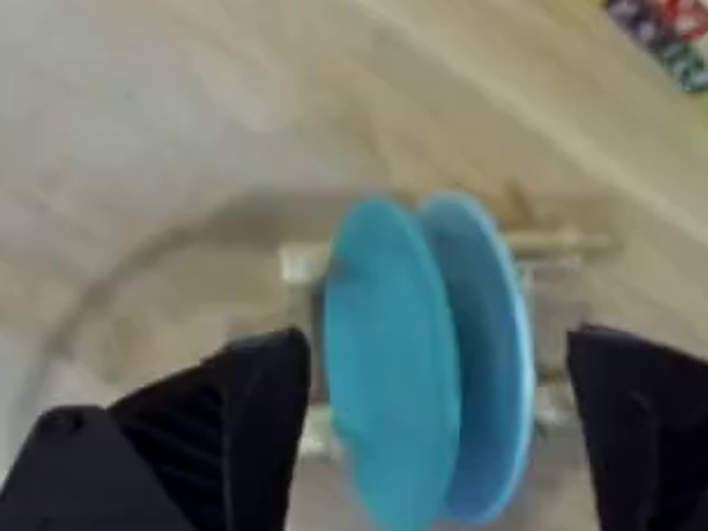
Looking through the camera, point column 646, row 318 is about 37.6 centimetres away.
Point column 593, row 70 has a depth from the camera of 37.0 centimetres.
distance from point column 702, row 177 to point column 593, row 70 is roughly 7.2 centimetres
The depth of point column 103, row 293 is 33.6 centimetres.
